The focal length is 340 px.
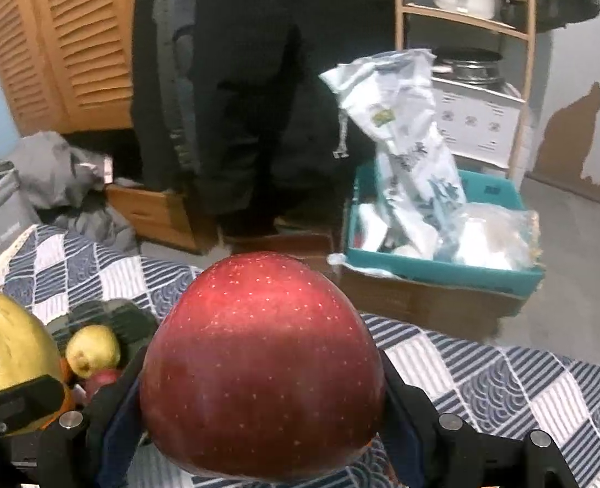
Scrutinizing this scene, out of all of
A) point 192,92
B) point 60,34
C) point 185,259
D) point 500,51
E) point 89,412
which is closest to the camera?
point 89,412

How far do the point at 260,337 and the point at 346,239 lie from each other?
51.3cm

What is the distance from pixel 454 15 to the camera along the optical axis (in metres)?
0.52

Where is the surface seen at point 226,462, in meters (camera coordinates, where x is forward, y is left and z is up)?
(0.065, 0.016, -0.050)

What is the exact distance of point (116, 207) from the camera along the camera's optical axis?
962 mm

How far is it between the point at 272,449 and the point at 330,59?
566 mm

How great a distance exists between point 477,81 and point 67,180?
3.432 ft

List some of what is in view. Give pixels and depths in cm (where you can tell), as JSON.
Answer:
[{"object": "red apple", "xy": [262, 373], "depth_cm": 6.7}, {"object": "teal crate", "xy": [440, 268], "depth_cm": 48.2}, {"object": "small red fruit", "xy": [102, 379]}]

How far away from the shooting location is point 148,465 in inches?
10.01

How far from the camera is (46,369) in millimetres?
117

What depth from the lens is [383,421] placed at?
0.09m

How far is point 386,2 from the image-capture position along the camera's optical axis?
558 millimetres

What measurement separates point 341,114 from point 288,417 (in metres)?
0.48

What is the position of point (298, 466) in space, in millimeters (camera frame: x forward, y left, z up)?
(69, -1, -53)

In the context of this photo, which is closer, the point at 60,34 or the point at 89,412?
the point at 89,412

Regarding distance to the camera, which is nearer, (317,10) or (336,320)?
(336,320)

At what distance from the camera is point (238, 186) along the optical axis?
61.8 centimetres

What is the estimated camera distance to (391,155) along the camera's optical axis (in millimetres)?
504
